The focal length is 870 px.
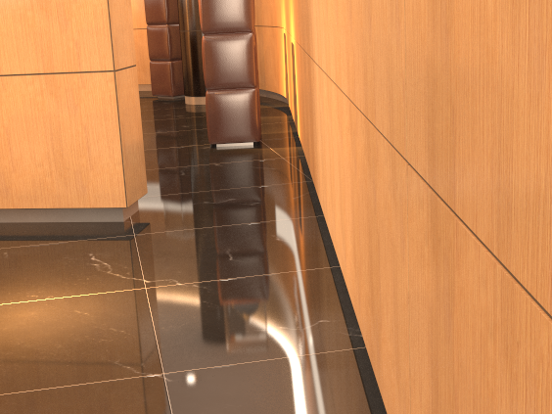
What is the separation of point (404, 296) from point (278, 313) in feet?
5.37

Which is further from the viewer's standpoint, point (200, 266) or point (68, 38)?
point (68, 38)

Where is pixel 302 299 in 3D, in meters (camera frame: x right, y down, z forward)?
(0.12, 0.41, 3.84)

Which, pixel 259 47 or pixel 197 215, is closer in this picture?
pixel 197 215

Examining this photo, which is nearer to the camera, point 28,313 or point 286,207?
point 28,313

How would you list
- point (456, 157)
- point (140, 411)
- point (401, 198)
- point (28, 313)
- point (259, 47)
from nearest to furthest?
point (456, 157) < point (401, 198) < point (140, 411) < point (28, 313) < point (259, 47)

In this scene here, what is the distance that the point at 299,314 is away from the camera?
12.0 feet

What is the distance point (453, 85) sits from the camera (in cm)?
145

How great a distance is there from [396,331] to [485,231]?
102 centimetres

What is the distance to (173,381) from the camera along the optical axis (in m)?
3.09

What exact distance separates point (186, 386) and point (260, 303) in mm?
842

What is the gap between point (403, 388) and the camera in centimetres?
220

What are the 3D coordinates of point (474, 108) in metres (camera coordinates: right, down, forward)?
(0.30, -0.15, 1.32)

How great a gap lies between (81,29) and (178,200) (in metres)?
1.37

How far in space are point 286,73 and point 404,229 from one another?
826 cm

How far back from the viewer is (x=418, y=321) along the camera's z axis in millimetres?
1925

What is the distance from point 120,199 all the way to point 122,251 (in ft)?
2.05

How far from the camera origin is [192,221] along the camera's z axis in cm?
529

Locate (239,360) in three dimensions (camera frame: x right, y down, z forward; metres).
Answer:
(-0.14, 0.57, 3.23)

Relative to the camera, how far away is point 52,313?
3.83 meters

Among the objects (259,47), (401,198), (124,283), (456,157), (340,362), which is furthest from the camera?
(259,47)

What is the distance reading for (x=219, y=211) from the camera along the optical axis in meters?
5.50

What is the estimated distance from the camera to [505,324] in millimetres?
1210
